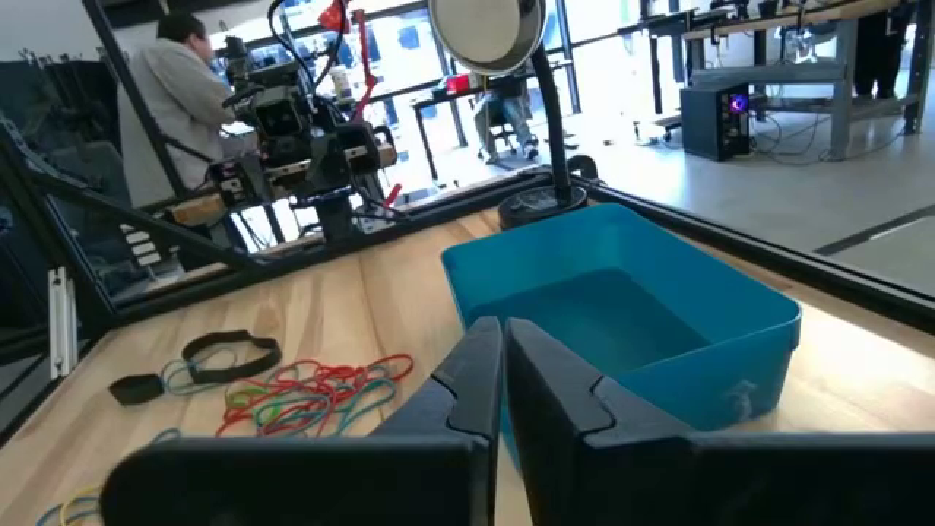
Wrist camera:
(1) In the approach direction, what's the distance between the fingertips and the bin at (628, 329)?
Solution: Counting only the direction the gripper points, the bin at (628, 329) is ahead of the jaw tips by 25.3 cm.
(2) If I wanted my jaws lined up with the bin at (628, 329), how far would I slide sideways?
Solution: To be in line with the bin at (628, 329), the fingertips should slide 12.4 cm right.
